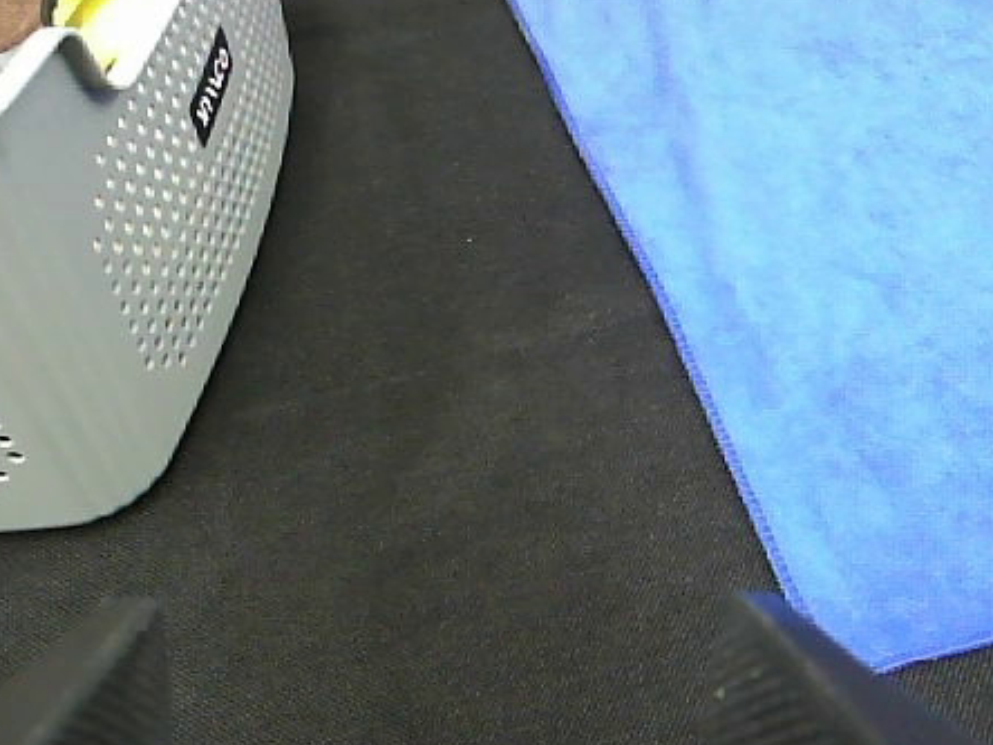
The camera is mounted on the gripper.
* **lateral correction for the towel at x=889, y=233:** right
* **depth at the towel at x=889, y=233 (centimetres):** 50
